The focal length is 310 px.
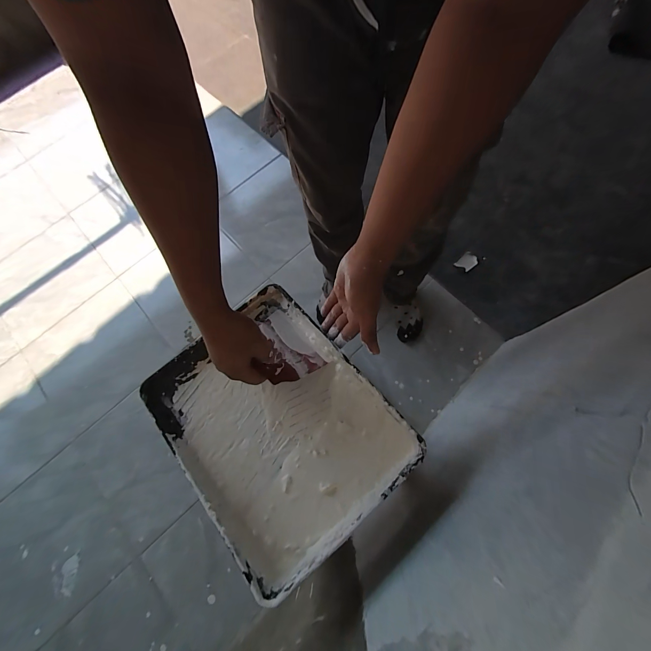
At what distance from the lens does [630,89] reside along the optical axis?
1.27 m

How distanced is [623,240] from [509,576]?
1368 mm

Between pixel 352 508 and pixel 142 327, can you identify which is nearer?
pixel 352 508

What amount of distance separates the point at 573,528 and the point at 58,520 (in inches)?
46.77

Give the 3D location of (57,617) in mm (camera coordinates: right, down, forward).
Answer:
(-676, 738, 782)

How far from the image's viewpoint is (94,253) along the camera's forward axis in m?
1.14

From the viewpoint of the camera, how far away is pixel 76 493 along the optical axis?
2.908 feet

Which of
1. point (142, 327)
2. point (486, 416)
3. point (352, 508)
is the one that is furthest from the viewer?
point (142, 327)

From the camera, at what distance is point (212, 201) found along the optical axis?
0.35 meters

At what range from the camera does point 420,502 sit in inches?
20.19

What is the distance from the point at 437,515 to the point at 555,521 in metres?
0.23

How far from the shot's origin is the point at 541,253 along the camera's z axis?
3.697 feet

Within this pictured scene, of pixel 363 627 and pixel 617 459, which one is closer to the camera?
pixel 617 459

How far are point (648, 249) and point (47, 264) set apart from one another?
2.18 m

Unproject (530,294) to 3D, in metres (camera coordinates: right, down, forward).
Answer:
(0.707, -0.106, 1.067)

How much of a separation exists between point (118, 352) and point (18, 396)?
333 mm

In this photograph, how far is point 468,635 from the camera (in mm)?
229

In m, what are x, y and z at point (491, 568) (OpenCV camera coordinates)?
(0.141, 0.206, 0.263)

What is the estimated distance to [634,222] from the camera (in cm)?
113.0

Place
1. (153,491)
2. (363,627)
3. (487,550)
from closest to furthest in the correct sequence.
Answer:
1. (487,550)
2. (363,627)
3. (153,491)

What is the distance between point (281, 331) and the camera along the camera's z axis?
504 mm

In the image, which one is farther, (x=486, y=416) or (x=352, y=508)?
(x=486, y=416)

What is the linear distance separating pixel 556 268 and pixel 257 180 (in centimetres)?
116.6
